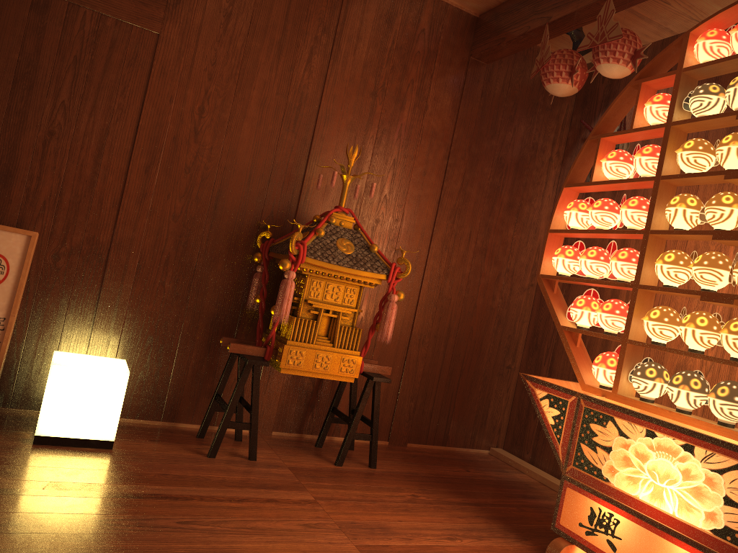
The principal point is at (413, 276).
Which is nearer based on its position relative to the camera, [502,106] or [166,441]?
[166,441]

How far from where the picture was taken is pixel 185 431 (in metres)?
3.03

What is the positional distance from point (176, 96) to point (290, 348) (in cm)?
131

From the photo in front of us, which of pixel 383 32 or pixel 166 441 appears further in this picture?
pixel 383 32

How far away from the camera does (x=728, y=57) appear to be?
2354 millimetres

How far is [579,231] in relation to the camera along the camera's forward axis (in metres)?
2.87

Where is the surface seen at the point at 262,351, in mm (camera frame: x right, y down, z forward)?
(-673, 336, 2840)

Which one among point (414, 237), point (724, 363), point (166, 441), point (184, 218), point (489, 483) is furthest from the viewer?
point (414, 237)

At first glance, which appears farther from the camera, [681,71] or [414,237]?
[414,237]

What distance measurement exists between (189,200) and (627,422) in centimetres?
217

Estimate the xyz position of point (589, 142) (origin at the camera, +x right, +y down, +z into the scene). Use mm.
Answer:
(817, -620, 2954)

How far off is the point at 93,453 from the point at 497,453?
2275mm

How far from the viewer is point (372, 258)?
117 inches

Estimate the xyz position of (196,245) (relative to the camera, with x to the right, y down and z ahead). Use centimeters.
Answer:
(-105, -15, 307)

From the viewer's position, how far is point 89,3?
9.14 ft

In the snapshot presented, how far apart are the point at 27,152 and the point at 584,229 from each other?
8.21 ft

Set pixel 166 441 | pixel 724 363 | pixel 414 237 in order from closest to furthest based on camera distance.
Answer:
pixel 724 363, pixel 166 441, pixel 414 237

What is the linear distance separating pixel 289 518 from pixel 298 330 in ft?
2.82

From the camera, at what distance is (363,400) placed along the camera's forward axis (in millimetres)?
3024

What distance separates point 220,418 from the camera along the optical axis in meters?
3.18

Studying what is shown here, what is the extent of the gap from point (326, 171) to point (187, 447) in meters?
1.51

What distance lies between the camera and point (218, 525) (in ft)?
6.74

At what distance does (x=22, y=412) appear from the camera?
278cm
